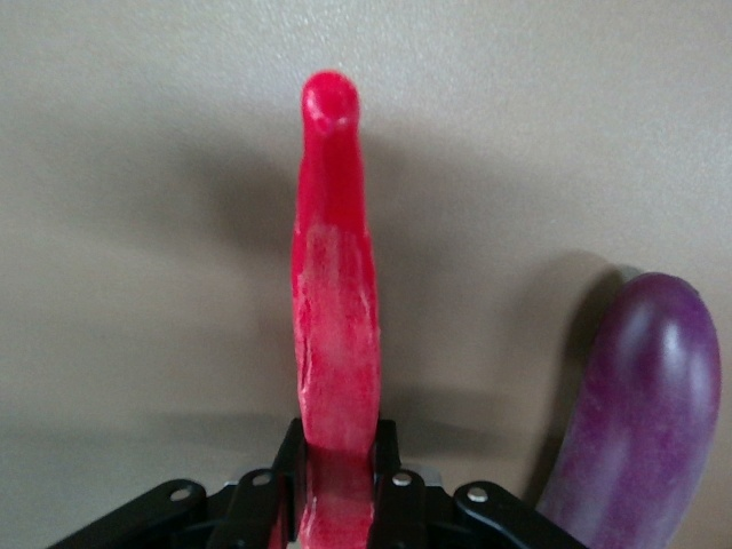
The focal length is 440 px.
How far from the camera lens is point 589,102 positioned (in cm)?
12.4

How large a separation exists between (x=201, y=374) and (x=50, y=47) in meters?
0.10

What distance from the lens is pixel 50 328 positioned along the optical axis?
0.13m

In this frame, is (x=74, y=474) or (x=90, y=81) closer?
(x=90, y=81)

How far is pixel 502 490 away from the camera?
0.11 meters

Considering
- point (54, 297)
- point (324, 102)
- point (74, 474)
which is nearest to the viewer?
point (324, 102)

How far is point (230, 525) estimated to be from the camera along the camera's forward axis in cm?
9.1

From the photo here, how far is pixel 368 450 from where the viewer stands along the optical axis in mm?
130

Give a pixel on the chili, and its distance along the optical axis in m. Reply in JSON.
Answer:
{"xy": [336, 296], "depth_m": 0.114}

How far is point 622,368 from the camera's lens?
0.13 m

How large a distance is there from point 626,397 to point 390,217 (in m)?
0.09

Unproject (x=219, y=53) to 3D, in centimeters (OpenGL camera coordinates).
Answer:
(-3.8, 5.8, -11.2)

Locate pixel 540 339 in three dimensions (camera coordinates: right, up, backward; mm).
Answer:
(58, -20, -150)

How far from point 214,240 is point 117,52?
0.05 m

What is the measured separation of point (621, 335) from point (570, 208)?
1.58 inches

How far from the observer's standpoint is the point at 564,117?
0.12 meters

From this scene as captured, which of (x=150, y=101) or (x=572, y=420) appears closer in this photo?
(x=150, y=101)

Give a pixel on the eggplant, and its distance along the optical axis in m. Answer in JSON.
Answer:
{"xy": [645, 412], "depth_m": 0.123}

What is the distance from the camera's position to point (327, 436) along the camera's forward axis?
12.8 cm
